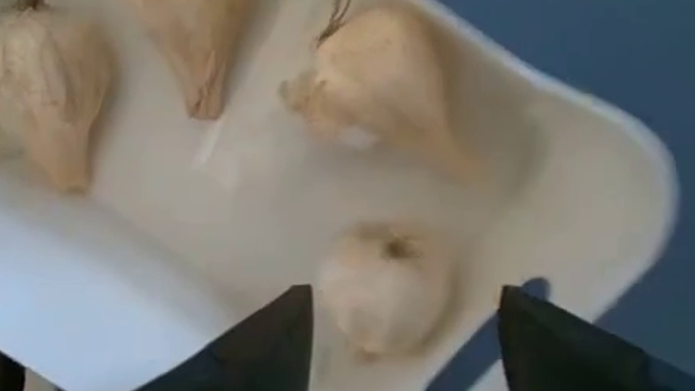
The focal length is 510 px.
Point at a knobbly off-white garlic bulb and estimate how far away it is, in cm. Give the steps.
Location: (368, 97)
Opposite edges: (377, 140), (414, 12)
Size in pixels = sqrt((414 - 377)**2 + (140 - 12)**2) = 133 px
True size ~ 3.9 cm
Distance from the camera = focal length * true size / size in pixels = 510 * 3.9 / 133 = 15.0 cm
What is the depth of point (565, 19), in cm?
16.9
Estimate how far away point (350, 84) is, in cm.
14.7
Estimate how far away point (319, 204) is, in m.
0.191
